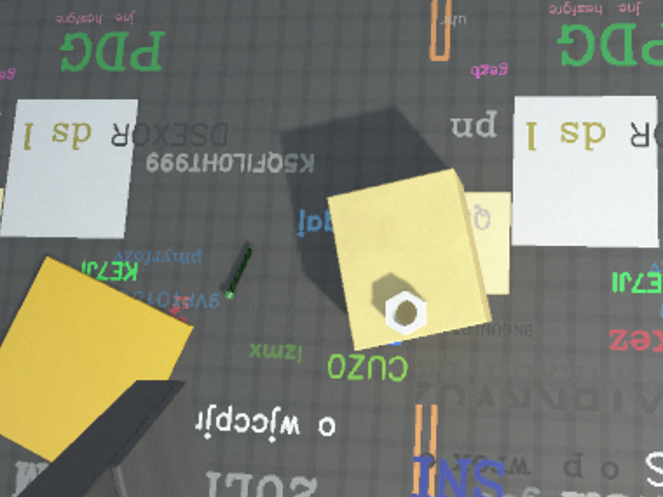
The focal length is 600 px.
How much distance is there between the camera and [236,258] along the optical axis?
1.314 feet

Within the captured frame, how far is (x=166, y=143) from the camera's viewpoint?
0.42 m

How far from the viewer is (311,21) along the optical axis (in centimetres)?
40.2

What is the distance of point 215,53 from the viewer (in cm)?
42.1

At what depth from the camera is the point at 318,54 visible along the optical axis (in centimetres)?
39.7

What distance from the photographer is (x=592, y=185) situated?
331 mm

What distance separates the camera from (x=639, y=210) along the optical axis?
1.053 ft
